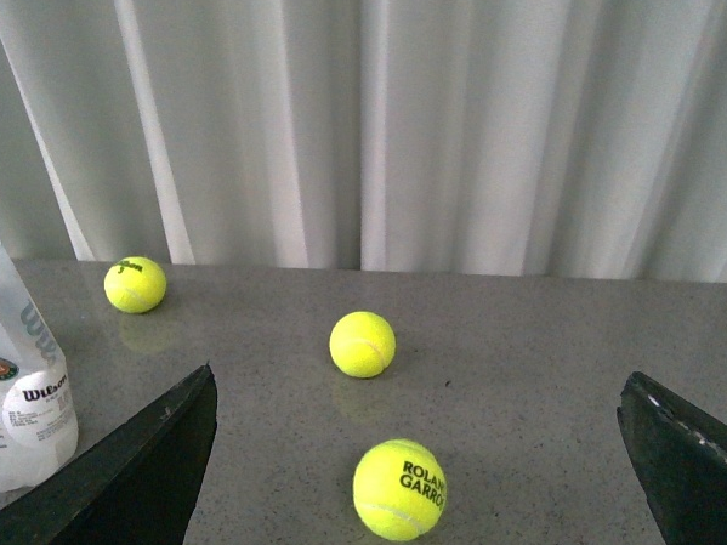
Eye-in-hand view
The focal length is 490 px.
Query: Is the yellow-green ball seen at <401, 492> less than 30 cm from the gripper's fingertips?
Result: yes
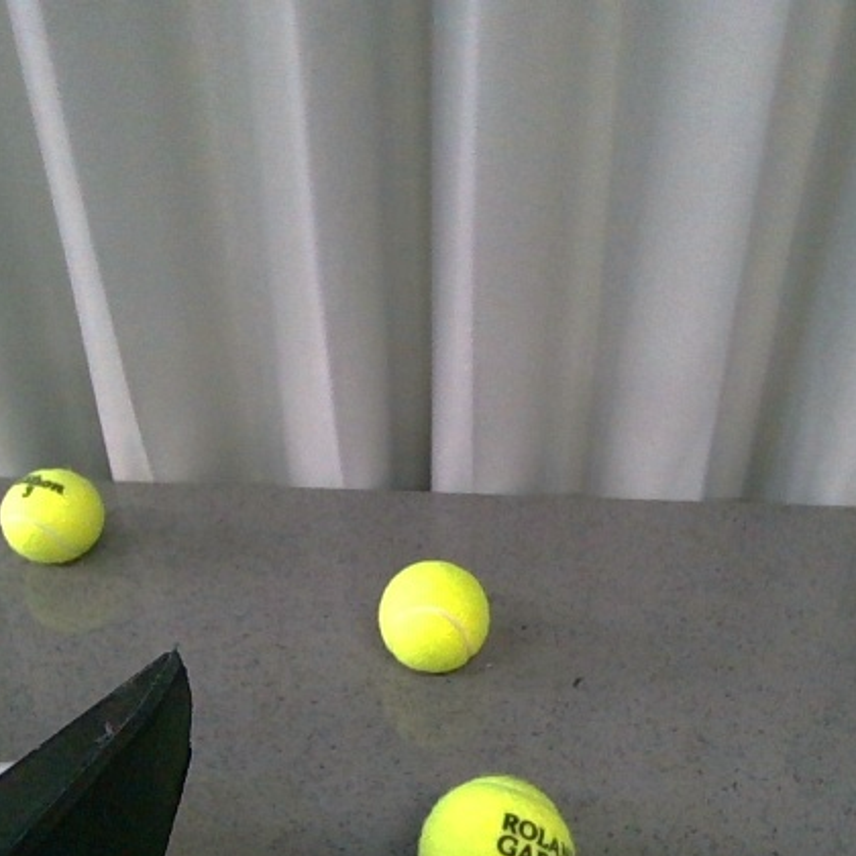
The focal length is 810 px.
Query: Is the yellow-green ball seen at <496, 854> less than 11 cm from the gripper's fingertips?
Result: no
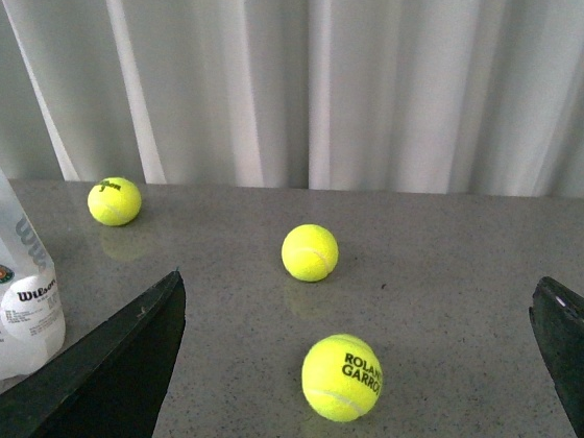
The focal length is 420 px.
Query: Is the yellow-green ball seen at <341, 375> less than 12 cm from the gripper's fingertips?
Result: no
